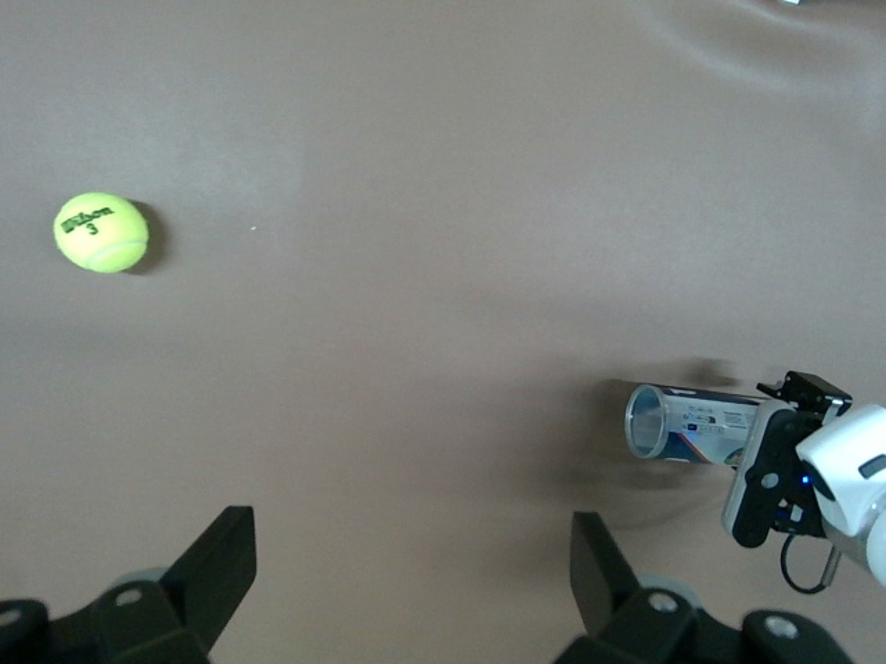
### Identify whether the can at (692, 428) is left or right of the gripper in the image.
right

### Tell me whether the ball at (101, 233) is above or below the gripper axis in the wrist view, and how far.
124 mm up

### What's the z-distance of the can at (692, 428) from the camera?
approximately 501 mm

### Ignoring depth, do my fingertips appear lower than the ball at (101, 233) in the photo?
yes

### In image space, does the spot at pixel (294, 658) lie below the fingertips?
yes

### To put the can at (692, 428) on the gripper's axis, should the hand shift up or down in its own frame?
down

